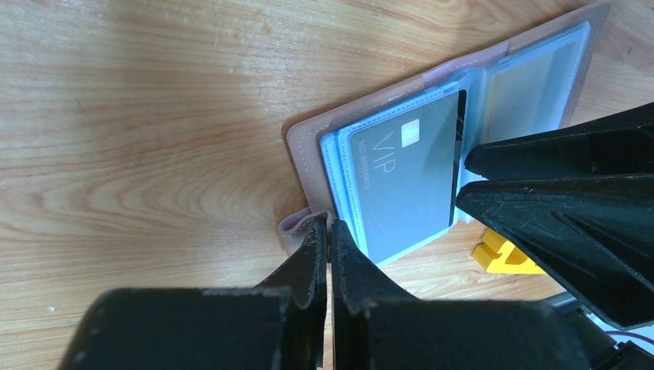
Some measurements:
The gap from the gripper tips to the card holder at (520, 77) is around 107 millimeters.
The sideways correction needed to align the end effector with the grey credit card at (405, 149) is 31 millimeters right.
